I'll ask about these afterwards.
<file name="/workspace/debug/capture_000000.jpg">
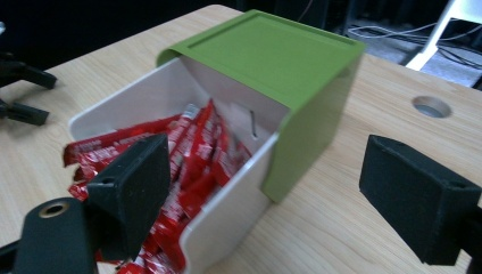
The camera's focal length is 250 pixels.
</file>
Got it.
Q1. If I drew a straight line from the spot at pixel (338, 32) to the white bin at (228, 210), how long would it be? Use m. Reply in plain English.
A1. My estimate is 1.841 m.

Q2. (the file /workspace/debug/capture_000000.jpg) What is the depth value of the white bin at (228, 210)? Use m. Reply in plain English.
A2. It's roughly 0.159 m from the lens.

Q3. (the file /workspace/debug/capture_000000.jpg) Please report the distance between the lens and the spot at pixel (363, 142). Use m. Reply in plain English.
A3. Roughly 0.312 m from the viewpoint.

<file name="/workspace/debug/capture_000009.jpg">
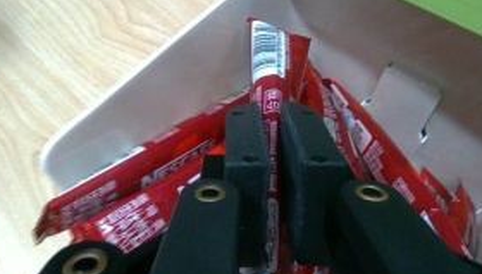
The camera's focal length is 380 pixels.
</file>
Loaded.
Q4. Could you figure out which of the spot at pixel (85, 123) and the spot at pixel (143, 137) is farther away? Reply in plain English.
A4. Probably the spot at pixel (143, 137).

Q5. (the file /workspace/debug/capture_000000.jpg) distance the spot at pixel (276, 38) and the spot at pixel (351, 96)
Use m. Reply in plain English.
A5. Looks like 0.191 m.

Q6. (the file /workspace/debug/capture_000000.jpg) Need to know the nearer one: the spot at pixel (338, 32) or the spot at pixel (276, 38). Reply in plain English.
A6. Closer: the spot at pixel (276, 38)

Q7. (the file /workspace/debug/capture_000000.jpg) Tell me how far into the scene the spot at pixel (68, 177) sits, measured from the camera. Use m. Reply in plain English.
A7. Roughly 0.289 m.

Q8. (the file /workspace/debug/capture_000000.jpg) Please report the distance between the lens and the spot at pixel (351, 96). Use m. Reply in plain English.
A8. Roughly 0.375 m.

